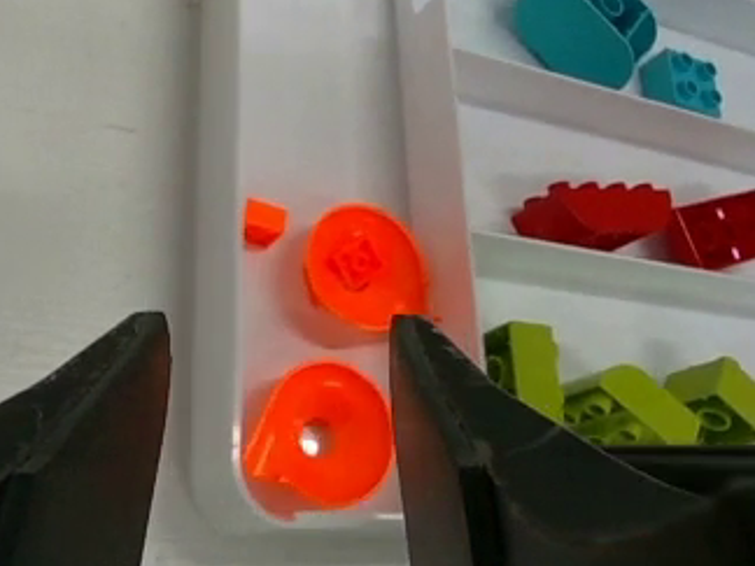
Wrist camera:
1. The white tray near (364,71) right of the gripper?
Yes.
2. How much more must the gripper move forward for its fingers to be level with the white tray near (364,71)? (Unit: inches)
8.3 in.
